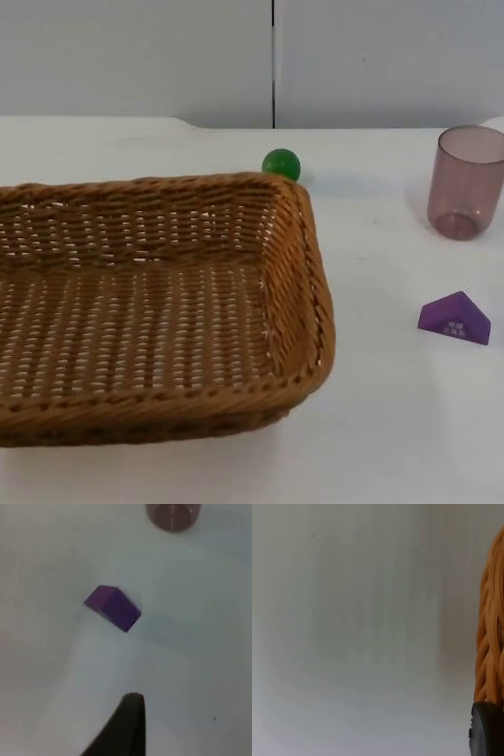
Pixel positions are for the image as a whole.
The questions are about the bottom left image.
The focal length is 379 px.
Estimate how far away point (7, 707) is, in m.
0.37
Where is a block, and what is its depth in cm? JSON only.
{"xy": [112, 607], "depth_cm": 38.2}
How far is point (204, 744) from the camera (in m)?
0.36
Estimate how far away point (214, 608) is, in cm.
41.7
